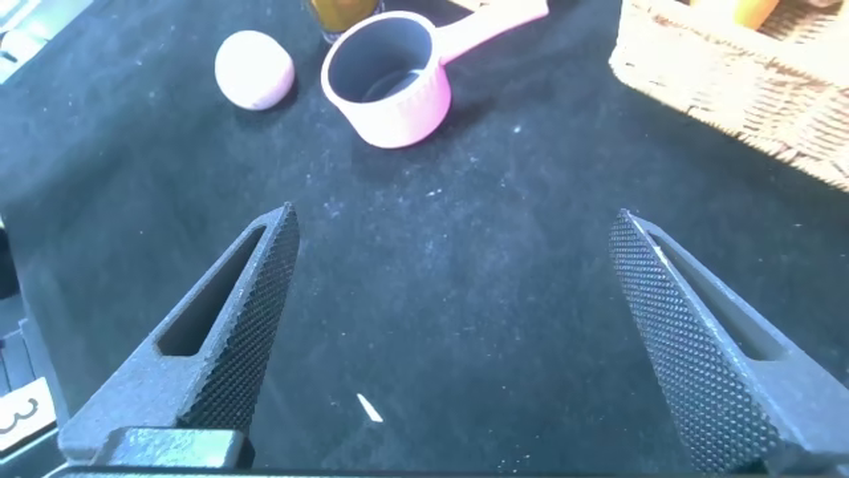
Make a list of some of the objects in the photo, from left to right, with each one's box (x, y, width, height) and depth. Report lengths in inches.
white egg: [215, 31, 79, 79], 14.6 in
pink saucepan: [321, 0, 227, 149], 14.5 in
wicker basket: [610, 0, 239, 191], 8.5 in

